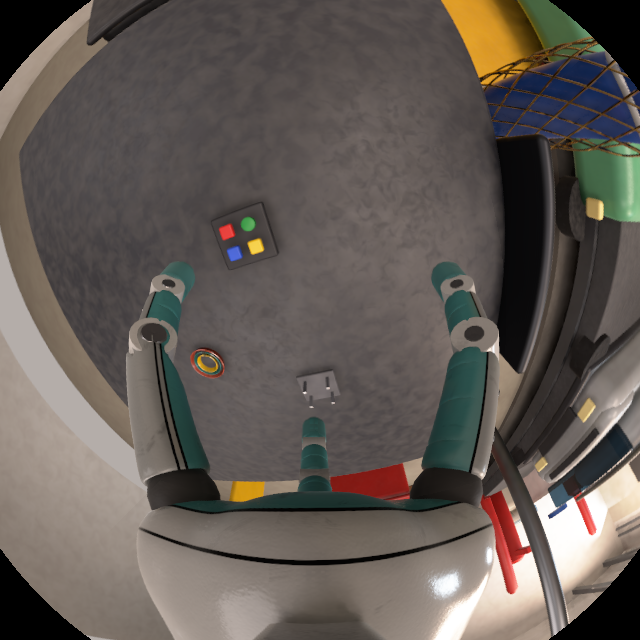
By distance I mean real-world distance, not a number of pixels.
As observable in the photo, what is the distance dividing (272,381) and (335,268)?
1.156 ft

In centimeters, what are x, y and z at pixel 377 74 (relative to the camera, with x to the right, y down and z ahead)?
(11.0, -46.8, 26.7)

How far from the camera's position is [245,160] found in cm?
35.8

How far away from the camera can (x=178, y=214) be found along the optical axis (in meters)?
0.398

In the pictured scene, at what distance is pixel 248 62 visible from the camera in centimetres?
24.4

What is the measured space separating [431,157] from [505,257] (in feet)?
1.027

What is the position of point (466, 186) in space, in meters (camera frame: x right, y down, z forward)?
(0.311, -0.283, 0.380)

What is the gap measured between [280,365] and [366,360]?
0.222 metres

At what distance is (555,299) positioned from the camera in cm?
152.6

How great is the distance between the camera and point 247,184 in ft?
1.254

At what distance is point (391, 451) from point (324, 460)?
914 mm

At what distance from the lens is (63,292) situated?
0.454 meters

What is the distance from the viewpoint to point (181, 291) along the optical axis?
91 millimetres

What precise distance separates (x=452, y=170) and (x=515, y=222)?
0.193 meters

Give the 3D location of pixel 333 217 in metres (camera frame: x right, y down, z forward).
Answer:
(0.026, -0.195, 0.422)

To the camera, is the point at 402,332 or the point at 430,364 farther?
the point at 430,364

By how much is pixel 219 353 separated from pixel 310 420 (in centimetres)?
47.8

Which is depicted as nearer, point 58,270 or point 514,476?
point 58,270

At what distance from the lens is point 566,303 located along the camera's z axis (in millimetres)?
1551

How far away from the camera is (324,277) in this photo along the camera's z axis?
48.3cm

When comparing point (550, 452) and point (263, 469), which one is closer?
point (263, 469)

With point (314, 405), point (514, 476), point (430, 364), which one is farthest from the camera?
point (514, 476)

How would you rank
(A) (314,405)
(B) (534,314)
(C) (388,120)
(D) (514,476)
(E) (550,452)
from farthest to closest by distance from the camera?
(E) (550,452) → (D) (514,476) → (A) (314,405) → (B) (534,314) → (C) (388,120)
